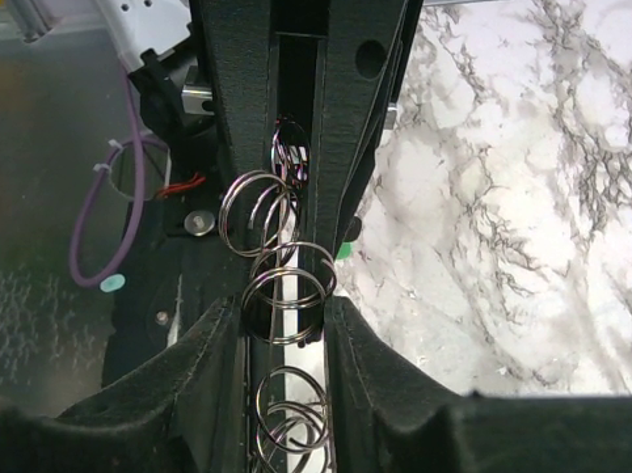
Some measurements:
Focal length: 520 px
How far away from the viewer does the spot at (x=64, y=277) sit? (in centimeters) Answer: 48.6 centimeters
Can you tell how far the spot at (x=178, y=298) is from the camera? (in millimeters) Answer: 465 millimeters
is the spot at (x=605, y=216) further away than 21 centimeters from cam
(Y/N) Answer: Y
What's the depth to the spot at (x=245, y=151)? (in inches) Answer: 5.4 inches
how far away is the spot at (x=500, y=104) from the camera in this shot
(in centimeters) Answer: 56.7 centimeters
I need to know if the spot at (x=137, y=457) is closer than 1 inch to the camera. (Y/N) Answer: N
